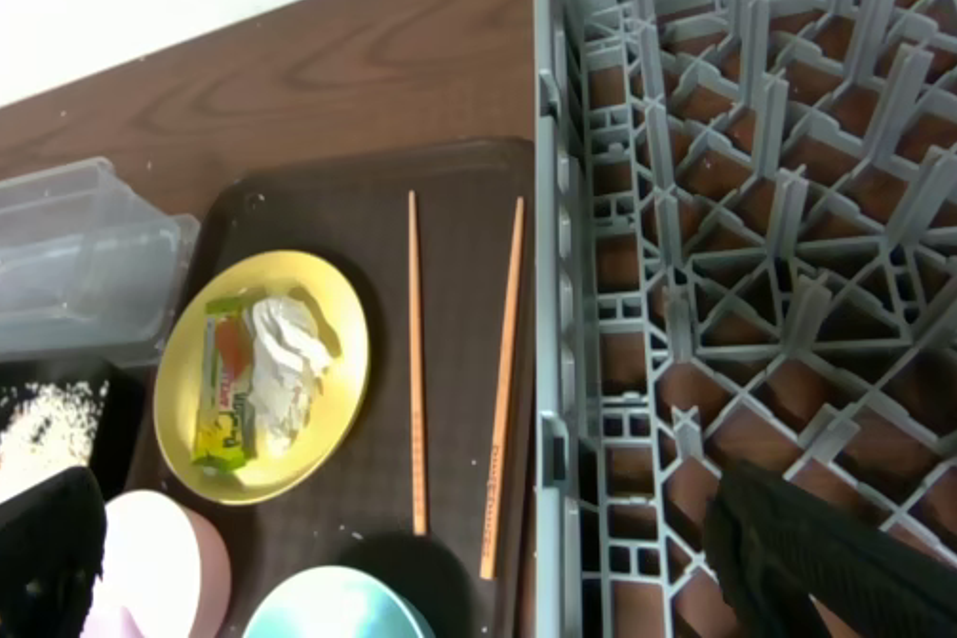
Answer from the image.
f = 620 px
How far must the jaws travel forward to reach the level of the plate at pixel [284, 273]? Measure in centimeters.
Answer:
36.9 centimeters.
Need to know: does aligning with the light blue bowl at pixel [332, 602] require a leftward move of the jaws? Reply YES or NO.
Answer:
YES.
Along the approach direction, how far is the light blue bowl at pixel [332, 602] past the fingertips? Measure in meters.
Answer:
0.173 meters.
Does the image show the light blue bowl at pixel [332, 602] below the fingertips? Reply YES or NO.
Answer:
YES.
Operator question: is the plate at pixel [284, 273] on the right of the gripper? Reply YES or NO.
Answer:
NO.
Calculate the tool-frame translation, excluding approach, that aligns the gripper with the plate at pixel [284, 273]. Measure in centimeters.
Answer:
8.9 centimeters left; 11.4 centimeters down.
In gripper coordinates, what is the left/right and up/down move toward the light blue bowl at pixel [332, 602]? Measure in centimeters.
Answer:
3.7 centimeters left; 23.4 centimeters down.
